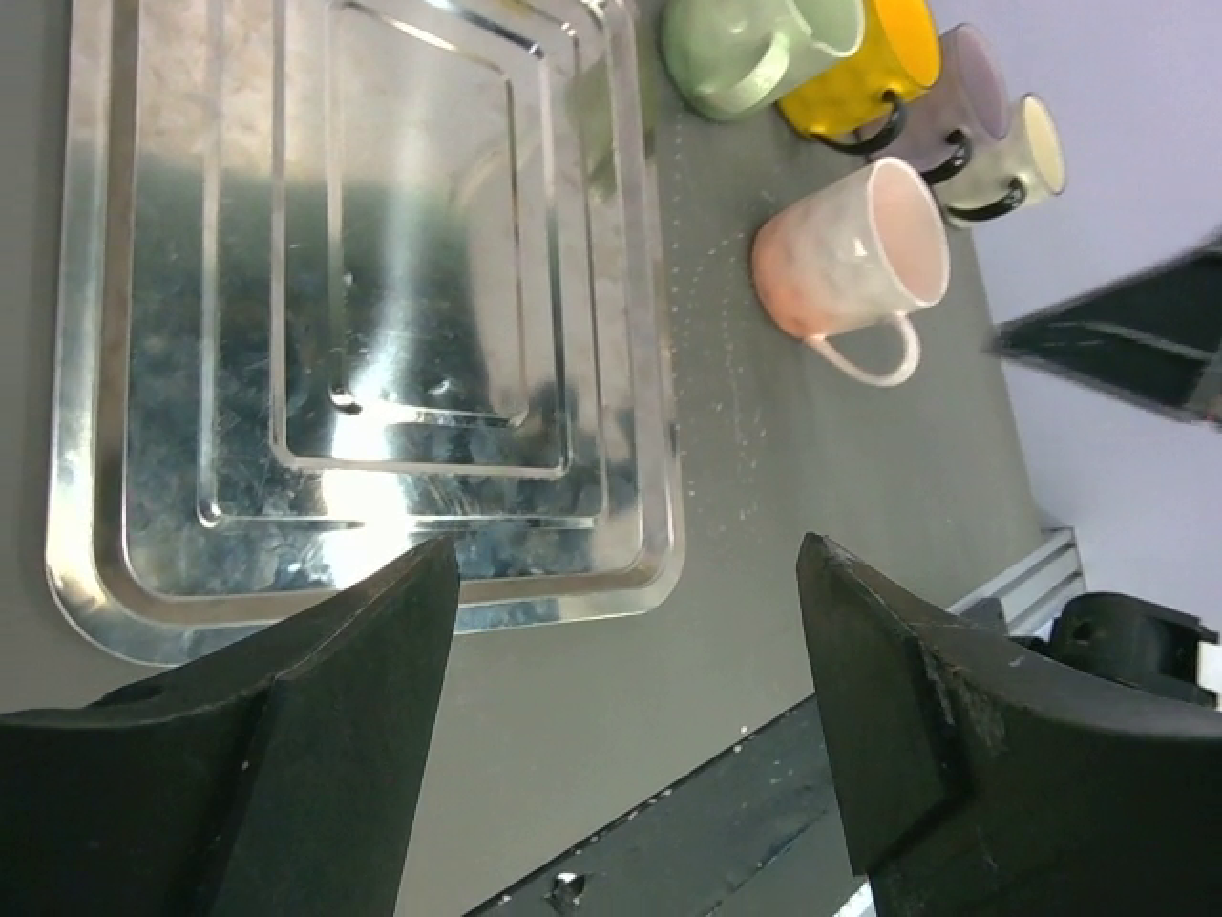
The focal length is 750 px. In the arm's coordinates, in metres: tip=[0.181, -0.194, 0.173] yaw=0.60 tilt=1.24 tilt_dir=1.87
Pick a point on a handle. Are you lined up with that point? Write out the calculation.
Handle: pixel (902, 373)
Spot straight below the gripper: (336, 597)
Error right in the image ≈ 0.357 m
Error up in the image ≈ 0.166 m
Image right, in the arm's axes = (cos(yaw), sin(yaw)) = (cos(0.60), sin(0.60)) = (0.825, 0.565)
Image up, in the arm's axes = (-sin(yaw), cos(yaw)) = (-0.565, 0.825)
Move = error right × image right + error up × image up = 0.357 × (0.825, 0.565) + 0.166 × (-0.565, 0.825) = (0.201, 0.339) m
Goal = tip + move = (0.181, -0.194) + (0.201, 0.339) = (0.382, 0.145) m
Length of the move = √(0.201² + 0.339²) = 0.394 m
Lined up (within 0.02 m)? 0.394 ≥ 0.02, so no
